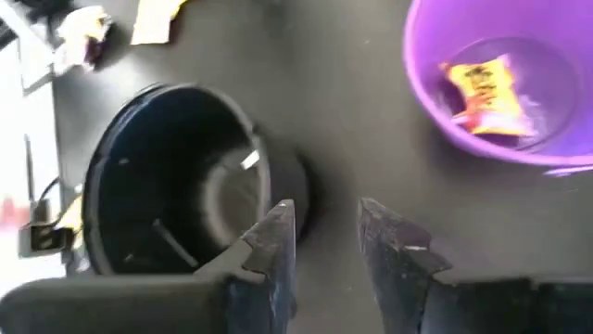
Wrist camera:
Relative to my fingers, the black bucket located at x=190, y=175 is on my left.
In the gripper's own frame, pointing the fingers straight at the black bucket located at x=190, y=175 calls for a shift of 13.0 cm left and 7.6 cm down.
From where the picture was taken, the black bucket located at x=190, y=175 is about 34.2 cm away.
